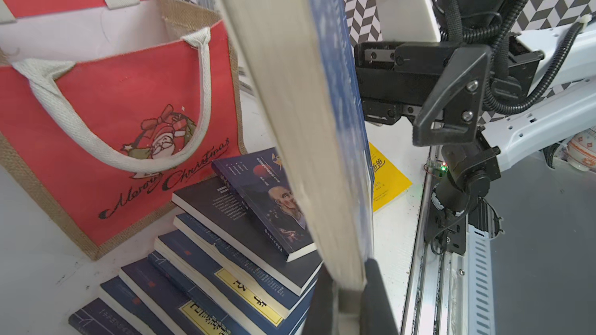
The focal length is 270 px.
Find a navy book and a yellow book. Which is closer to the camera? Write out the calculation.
Navy book: pixel (254, 176), depth ~ 39.9 cm
Yellow book: pixel (392, 183), depth ~ 51.2 cm
Comparison: 39.9 < 51.2
Answer: navy book
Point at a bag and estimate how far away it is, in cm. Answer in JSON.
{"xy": [103, 138], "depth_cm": 26.7}
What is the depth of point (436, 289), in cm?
40.5
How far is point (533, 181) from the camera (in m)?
0.62
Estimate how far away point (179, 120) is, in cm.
33.3
